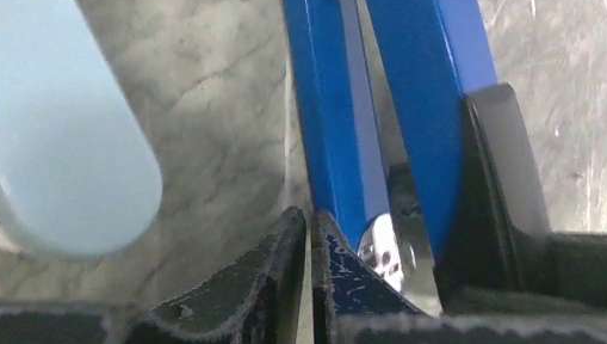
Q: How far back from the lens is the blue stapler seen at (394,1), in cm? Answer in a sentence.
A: The blue stapler seen at (394,1) has a depth from the camera of 13 cm.
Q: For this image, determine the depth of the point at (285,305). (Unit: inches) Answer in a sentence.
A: The estimated depth of the point at (285,305) from the camera is 4 in.
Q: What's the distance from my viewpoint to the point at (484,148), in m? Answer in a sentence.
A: Along the camera's viewing axis, the point at (484,148) is 0.12 m out.
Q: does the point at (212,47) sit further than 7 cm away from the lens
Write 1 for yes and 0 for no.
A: 1
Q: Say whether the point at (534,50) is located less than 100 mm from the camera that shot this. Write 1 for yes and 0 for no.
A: 0
